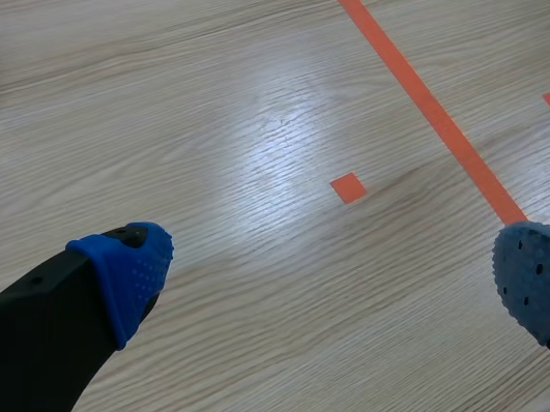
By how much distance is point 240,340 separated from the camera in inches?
9.61

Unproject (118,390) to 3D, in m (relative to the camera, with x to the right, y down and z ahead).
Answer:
(-0.088, 0.104, 0.230)

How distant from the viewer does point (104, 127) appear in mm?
302

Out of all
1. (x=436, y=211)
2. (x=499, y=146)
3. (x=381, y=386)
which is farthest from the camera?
(x=499, y=146)

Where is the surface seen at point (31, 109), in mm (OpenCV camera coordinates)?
(-175, -70, 306)

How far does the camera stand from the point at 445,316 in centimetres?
25.5

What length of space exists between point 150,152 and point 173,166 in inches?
0.77

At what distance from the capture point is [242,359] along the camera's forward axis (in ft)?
0.786

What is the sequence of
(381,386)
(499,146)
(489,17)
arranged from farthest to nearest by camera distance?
(489,17)
(499,146)
(381,386)

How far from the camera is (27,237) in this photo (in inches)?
10.43

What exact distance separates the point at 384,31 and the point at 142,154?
23.3cm

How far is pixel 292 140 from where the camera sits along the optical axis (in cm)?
30.6

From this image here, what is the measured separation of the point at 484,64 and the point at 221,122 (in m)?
0.236

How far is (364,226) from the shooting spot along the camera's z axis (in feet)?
0.916

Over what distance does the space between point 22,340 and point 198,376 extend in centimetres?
18.2

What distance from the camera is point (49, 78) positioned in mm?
318

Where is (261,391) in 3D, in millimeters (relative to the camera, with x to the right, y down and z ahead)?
(-8, 108, 232)

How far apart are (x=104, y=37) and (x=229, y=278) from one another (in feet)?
0.735

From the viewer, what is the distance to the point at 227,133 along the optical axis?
0.305 metres

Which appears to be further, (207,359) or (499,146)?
(499,146)

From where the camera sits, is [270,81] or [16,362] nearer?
[16,362]

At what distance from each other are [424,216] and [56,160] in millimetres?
259
